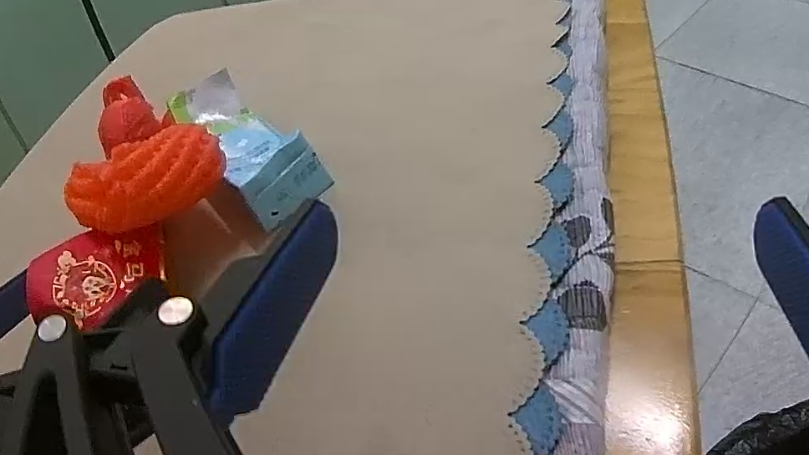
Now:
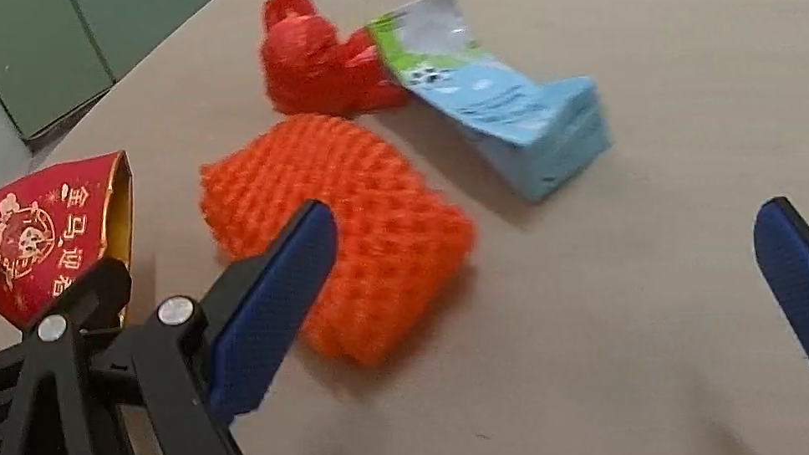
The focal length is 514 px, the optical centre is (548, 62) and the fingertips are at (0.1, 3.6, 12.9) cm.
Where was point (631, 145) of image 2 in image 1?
[350, 182]
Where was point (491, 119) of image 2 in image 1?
[237, 169]
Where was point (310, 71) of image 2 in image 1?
[131, 143]
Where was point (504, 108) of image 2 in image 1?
[252, 160]
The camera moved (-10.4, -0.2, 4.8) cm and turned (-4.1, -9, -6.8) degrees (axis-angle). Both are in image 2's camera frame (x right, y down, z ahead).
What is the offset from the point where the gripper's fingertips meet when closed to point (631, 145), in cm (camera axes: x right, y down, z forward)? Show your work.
In image 1: (350, 182)
Lens distortion: too large to triangulate
Estimated depth: about 21.5 cm
Right of the camera = (x - centre x) * depth / focal length = (631 - 548) * 21.5 / 514 = 3.5 cm
Down from the camera = (y - centre y) * depth / focal length = (145 - 62) * 21.5 / 514 = 3.5 cm
From the fingertips = (right, down, depth) - fingertips = (3.5, 3.5, 21.5) - (0.1, 3.6, 12.9) = (3.4, -0.1, 8.6) cm
Is that point where the fingertips would close? no
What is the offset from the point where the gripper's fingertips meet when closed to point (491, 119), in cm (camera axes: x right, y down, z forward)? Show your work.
In image 1: (237, 169)
Lens distortion: too large to triangulate
Estimated depth: about 19.5 cm
Right of the camera = (x - centre x) * depth / focal length = (491 - 548) * 19.5 / 514 = -2.2 cm
Down from the camera = (y - centre y) * depth / focal length = (119 - 62) * 19.5 / 514 = 2.2 cm
From the fingertips = (right, down, depth) - fingertips = (-2.2, 2.2, 19.5) - (0.1, 3.6, 12.9) = (-2.3, -1.4, 6.6) cm
Is that point where the fingertips would close? no
